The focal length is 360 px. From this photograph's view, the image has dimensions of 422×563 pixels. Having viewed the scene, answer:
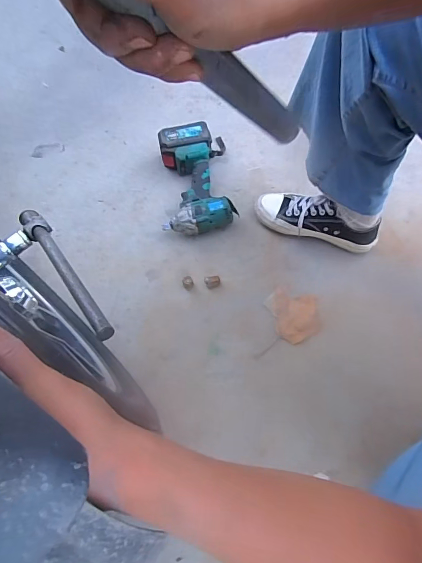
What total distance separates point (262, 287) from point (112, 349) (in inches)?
12.24

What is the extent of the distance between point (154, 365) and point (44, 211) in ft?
1.409

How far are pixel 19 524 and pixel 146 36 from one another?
0.235 meters

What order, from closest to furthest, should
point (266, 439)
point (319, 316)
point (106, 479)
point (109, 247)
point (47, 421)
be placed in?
point (47, 421)
point (106, 479)
point (266, 439)
point (319, 316)
point (109, 247)

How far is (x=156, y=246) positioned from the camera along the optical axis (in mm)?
773

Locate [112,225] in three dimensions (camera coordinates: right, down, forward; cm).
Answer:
(-21.5, -12.1, 79.4)

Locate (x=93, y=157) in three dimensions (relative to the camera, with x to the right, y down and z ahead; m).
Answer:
(-0.276, -0.292, 0.861)

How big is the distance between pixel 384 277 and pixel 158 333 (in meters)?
0.461

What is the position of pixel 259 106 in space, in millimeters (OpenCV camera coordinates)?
(35, -128, 267)

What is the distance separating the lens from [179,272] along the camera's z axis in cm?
75.0

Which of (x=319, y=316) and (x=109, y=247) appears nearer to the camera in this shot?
(x=319, y=316)

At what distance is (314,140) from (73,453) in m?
0.606

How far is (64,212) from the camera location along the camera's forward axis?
809mm

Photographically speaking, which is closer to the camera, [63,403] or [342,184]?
[63,403]

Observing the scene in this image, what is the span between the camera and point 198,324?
0.699 m

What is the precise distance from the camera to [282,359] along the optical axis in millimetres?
669

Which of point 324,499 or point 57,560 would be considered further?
point 324,499

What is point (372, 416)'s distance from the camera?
2.038 ft

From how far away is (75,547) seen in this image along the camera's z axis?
0.658 feet

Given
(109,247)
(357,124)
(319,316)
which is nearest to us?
(357,124)

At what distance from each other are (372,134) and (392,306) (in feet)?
1.077

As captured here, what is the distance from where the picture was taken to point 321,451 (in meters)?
0.605

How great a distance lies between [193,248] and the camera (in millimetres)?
771
